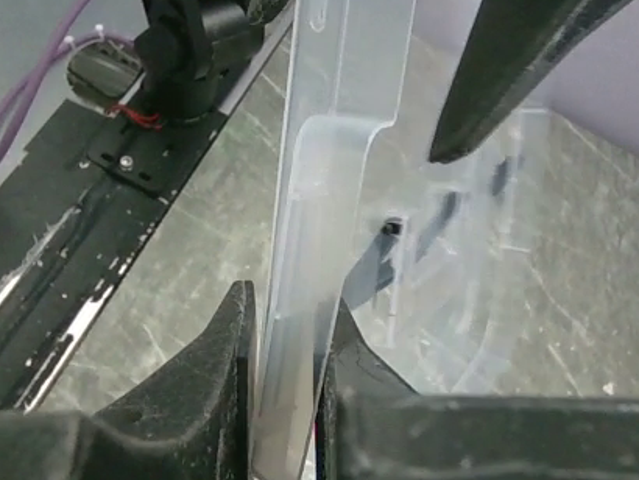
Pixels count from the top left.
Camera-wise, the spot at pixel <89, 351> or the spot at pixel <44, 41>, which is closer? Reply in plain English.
The spot at pixel <89, 351> is nearer.
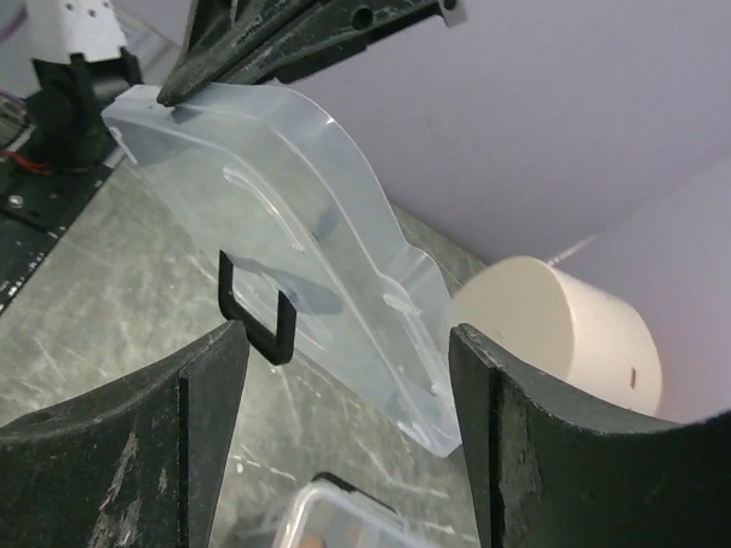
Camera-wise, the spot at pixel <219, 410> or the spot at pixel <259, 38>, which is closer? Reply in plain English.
The spot at pixel <219, 410> is nearer.
